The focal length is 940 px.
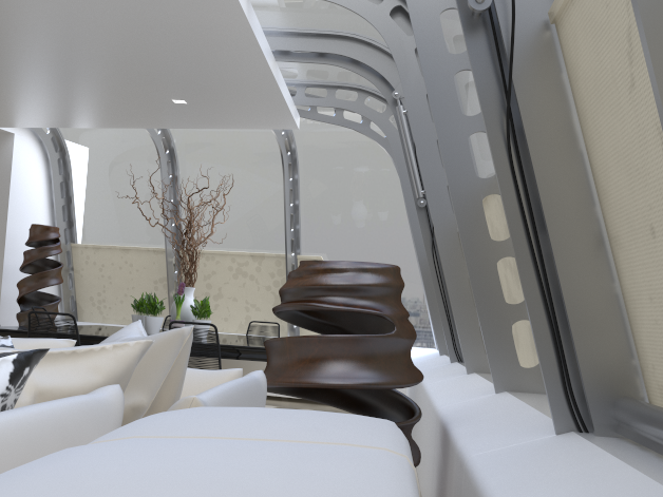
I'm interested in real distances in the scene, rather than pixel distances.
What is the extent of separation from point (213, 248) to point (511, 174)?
8.98 metres

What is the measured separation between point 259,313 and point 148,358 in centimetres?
941

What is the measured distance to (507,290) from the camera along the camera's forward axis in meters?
4.95

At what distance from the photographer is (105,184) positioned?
1180 centimetres

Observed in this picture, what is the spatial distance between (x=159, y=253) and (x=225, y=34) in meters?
5.58

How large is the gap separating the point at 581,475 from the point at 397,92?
5555mm

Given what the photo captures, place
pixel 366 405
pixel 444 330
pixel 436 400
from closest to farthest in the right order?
pixel 366 405 < pixel 436 400 < pixel 444 330

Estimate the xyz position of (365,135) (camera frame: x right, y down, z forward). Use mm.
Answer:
(370, -1212, 10101)

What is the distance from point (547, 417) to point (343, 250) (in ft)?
26.0

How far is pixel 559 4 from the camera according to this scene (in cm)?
252

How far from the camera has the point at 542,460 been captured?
236 centimetres

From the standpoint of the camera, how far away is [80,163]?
11.8 metres

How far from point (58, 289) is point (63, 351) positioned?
35.2ft

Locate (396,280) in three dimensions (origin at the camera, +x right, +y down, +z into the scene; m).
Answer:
(0.25, 0.12, 3.56)

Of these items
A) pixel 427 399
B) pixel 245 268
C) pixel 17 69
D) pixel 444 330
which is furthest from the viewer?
pixel 245 268

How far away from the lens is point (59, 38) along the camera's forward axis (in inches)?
271

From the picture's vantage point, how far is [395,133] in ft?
29.5

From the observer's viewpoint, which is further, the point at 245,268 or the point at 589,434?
the point at 245,268

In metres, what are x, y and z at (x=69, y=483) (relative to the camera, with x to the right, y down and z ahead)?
(-0.24, 0.22, 0.86)

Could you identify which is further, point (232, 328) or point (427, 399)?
point (232, 328)

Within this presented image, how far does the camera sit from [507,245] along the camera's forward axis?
168 inches

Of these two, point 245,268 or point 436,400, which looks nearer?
point 436,400

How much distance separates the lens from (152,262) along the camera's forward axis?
1172 centimetres
